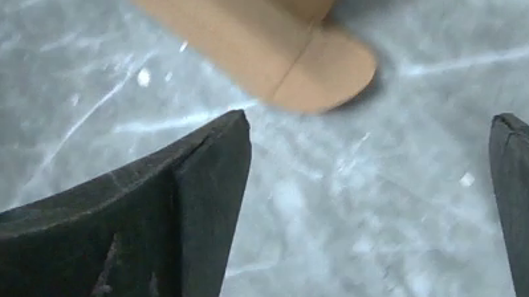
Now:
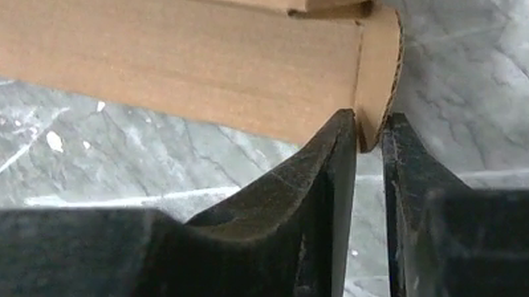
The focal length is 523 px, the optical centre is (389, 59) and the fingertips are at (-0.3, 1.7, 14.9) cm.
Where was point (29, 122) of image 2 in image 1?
[125, 66]
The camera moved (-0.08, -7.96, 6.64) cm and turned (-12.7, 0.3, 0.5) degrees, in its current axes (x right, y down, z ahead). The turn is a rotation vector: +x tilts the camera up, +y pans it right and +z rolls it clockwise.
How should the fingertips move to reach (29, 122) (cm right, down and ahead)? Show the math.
Same point in image 1: (125, 66)
Lens distortion: small
Corrected for the turn = (125, 66) rotated by (12.7, -0.3, -0.5) degrees = (115, -49)
Disparity in y = -49 - 122 = -171 px
Pixels from centre = -49 - 59 = -108 px
Depth = (focal length × move down - pixels from centre × move ahead) / disparity = (523 × (-7.96) - (-108) × 6.64) / (-171) = (-4163.08 - (-717.12)) / (-171) = -3445.96 / (-171) = 20.2 cm
Right of the camera ≈ -14.1 cm
Down from the camera ≈ 2.4 cm
From the fingertips = (right, down, depth) - fingertips = (-14.1, 2.4, 20.2) - (-0.3, 1.7, 14.9) = (-13.8, 0.7, 5.3) cm
Is that point where the fingertips would close? no
